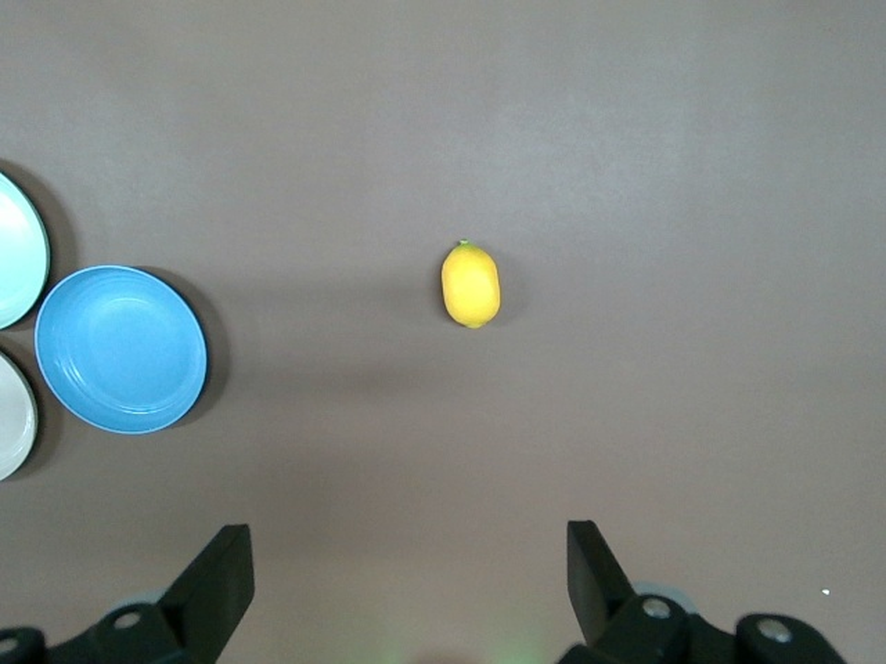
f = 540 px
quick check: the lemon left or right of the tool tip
That's right.
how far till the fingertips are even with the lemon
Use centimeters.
38.4 cm.
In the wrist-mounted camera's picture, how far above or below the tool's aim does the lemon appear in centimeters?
6.7 cm up in the tool frame.
